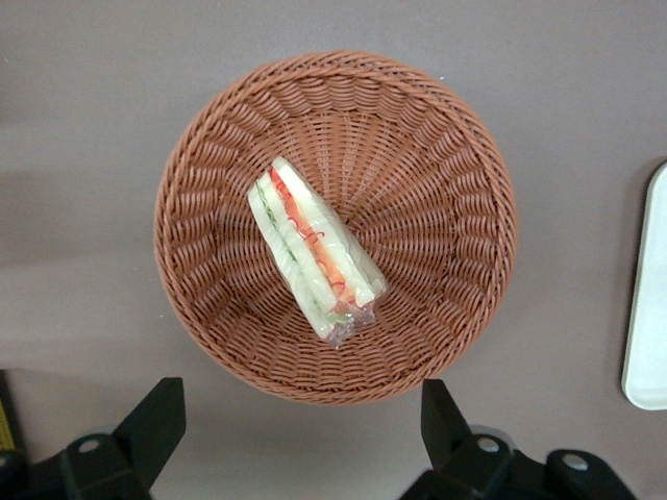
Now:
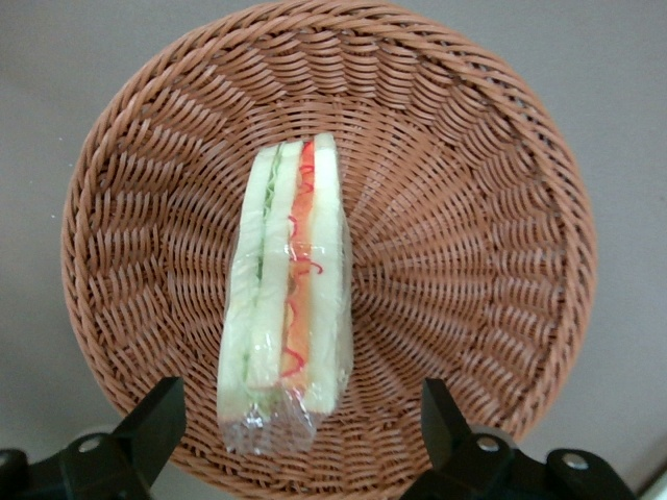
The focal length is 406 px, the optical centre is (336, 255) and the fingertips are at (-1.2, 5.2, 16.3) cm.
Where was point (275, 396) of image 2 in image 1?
[341, 308]
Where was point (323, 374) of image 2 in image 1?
[357, 282]
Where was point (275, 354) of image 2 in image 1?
[327, 289]
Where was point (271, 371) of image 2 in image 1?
[330, 298]
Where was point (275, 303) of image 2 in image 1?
[310, 265]
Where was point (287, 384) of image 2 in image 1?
[343, 299]
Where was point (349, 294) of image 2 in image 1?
[350, 236]
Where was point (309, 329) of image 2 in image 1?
[335, 266]
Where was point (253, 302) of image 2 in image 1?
[299, 273]
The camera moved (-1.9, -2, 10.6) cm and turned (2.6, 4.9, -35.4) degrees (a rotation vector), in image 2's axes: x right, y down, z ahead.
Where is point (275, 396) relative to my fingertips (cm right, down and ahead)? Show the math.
Same point in image 1: (341, 308)
Lens distortion: small
Corrected for the turn = (341, 308) rotated by (-2.6, -4.9, 35.4) degrees = (271, 309)
Shift in y = 309 - 396 = -87 px
Pixels from centre = 309 - 255 = 54 px
Depth = (focal length * move down - pixels from centre * move ahead) / shift = (406 * (-2) - 54 * 10.6) / (-87) = (-812 - 572.4) / (-87) = -1384.4 / (-87) = 15.9 cm
Right of the camera = (x - centre x) * depth / focal length = (275 - 336) * 15.9 / 406 = -2.4 cm
Down from the camera = (y - centre y) * depth / focal length = (396 - 255) * 15.9 / 406 = 5.5 cm
From the fingertips = (right, down, depth) - fingertips = (-2.4, 5.5, 15.9) - (-1.2, 5.2, 16.3) = (-1.2, 0.3, -0.4) cm
If I closed now, would that point be between the fingertips? yes
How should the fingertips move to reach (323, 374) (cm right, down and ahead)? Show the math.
Same point in image 1: (357, 282)
Lens distortion: small
Corrected for the turn = (357, 282) rotated by (-2.6, -4.9, 35.4) degrees = (299, 296)
Shift in y = 296 - 374 = -78 px
Pixels from centre = 296 - 255 = 41 px
Depth = (focal length * move down - pixels from centre * move ahead) / shift = (406 * (-2) - 41 * 10.6) / (-78) = (-812 - 434.6) / (-78) = -1246.6 / (-78) = 16.0 cm
Right of the camera = (x - centre x) * depth / focal length = (323 - 336) * 16.0 / 406 = -0.5 cm
Down from the camera = (y - centre y) * depth / focal length = (374 - 255) * 16.0 / 406 = 4.7 cm
From the fingertips = (right, down, depth) - fingertips = (-0.5, 4.7, 16.0) - (-1.2, 5.2, 16.3) = (0.7, -0.5, -0.3) cm
If I closed now, would that point be between the fingertips? yes
